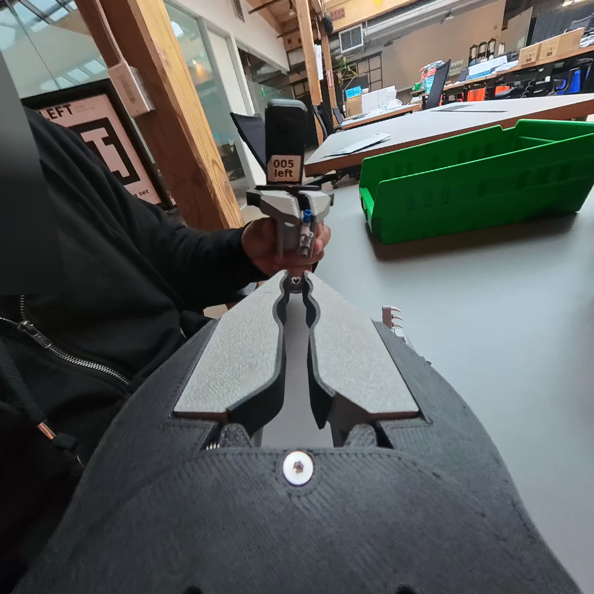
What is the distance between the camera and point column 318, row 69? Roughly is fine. About 401 centimeters.
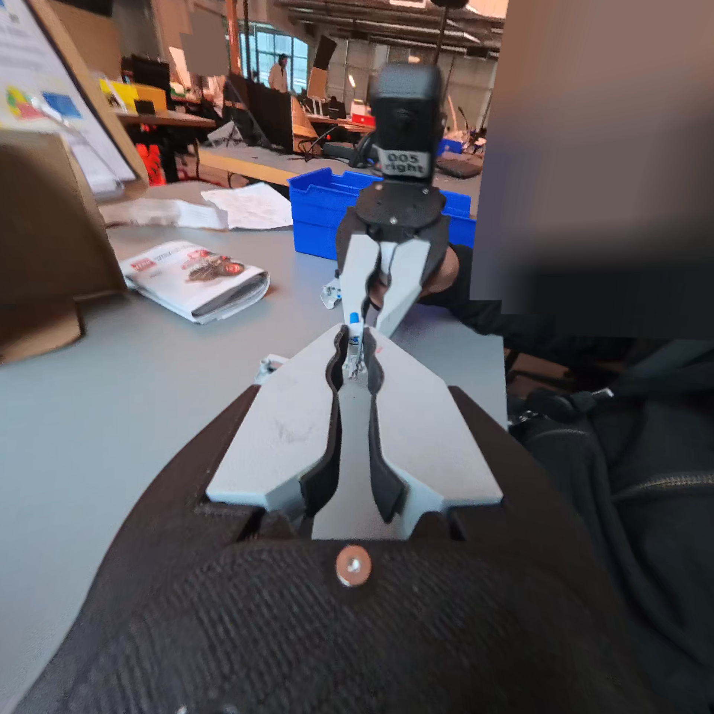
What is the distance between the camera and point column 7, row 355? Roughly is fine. About 23 centimeters.
